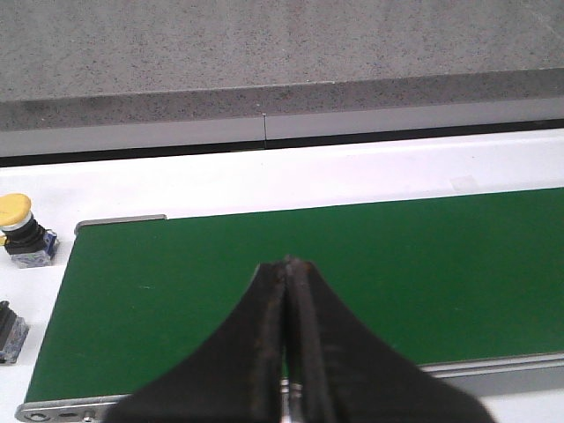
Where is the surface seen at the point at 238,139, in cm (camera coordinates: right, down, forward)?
(-5.7, -6.7, 55.1)

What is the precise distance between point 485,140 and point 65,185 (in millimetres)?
521

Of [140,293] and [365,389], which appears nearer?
[365,389]

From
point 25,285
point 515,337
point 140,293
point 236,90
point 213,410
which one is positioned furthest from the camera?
point 236,90

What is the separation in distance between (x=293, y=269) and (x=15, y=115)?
0.493 meters

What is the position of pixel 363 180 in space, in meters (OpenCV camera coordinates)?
(0.095, -0.014, 0.511)

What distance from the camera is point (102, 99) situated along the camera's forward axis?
0.478 meters

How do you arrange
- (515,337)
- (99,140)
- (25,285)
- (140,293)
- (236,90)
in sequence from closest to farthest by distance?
1. (515,337)
2. (140,293)
3. (25,285)
4. (236,90)
5. (99,140)

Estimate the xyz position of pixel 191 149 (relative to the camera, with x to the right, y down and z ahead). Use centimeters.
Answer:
(-11.7, -5.5, 55.3)

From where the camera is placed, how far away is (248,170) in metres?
0.527

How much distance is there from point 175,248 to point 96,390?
120 millimetres

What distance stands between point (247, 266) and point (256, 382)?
11.46 inches

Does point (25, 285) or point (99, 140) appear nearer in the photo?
point (25, 285)

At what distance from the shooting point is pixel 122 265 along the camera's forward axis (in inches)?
13.95

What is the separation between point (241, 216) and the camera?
387 mm

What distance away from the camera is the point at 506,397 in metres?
0.341

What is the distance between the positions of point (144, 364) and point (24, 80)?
37.7cm

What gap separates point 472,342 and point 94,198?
40.9cm

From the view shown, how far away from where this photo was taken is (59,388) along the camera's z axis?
0.286m

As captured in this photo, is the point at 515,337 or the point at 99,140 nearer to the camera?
the point at 515,337

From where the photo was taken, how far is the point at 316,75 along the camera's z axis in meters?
0.498

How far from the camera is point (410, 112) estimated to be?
53.6 cm

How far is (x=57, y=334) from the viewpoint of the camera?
1.030ft
